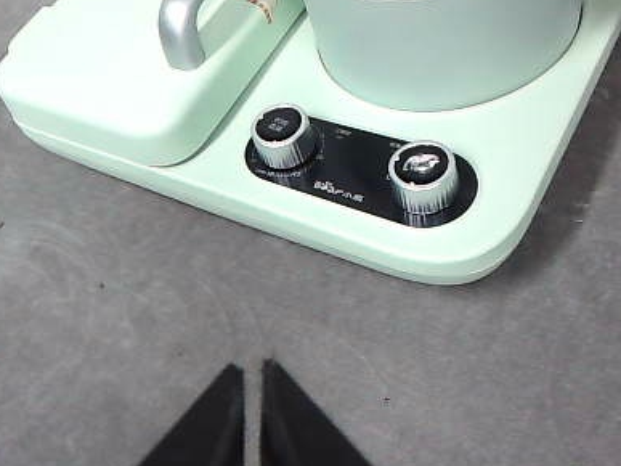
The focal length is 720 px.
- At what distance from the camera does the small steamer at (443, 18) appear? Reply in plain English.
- 35.5 cm, roughly.
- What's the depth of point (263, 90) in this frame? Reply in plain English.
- I'd say 44.8 cm.
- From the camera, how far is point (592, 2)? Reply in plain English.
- The depth is 42.7 cm.
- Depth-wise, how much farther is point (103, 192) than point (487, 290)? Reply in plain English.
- 10.5 cm farther.
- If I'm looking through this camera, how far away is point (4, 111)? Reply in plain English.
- Somewhere near 58.2 cm.
